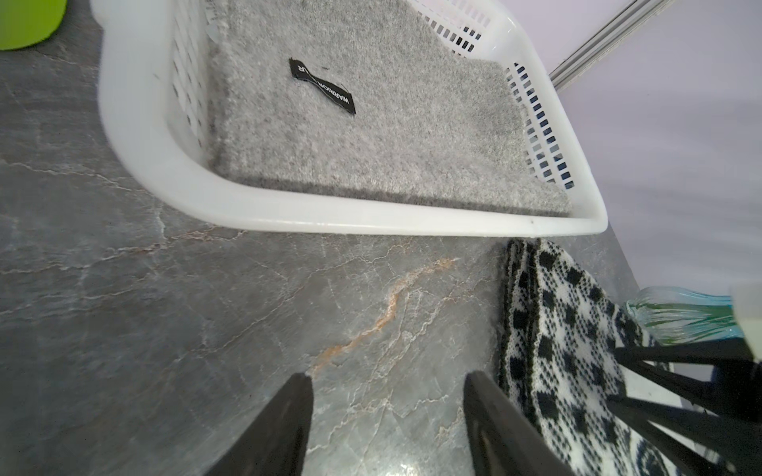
Which way should you move, and how far in each direction, so you point directly at the white perforated basket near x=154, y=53? -> Left by 7 centimeters and up by 10 centimeters
What advance is still needed to bring the fingertips level with the white perforated basket? -> Approx. 4 centimeters
